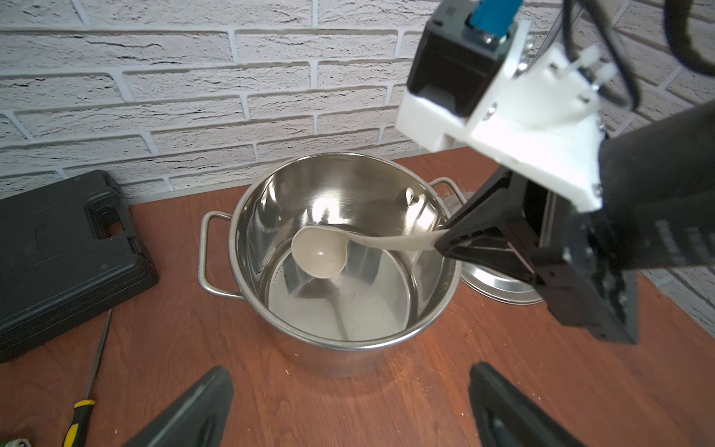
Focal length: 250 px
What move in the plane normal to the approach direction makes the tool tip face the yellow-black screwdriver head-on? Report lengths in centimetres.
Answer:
Getting the TCP in line with the yellow-black screwdriver takes 31 cm to the left and 22 cm down.
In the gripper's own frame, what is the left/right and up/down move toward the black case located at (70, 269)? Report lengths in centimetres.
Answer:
The in-plane displacement from the gripper axis to the black case located at (70, 269) amounts to 37 cm to the left and 10 cm down.
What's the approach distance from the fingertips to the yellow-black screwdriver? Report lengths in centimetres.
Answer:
In the gripper's forward direction, the gap from the tips to the yellow-black screwdriver measures 11 cm.
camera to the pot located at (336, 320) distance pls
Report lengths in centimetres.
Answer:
The distance between the lens and the pot is 38 cm.
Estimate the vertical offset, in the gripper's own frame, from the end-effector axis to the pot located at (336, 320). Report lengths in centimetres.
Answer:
The TCP, moving up or down in the gripper's frame to center on the pot located at (336, 320), needs to go 20 cm down.
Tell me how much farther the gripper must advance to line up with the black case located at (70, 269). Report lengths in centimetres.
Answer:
Only counting the approach direction, the black case located at (70, 269) is forward of the fingertip plane by 21 cm.
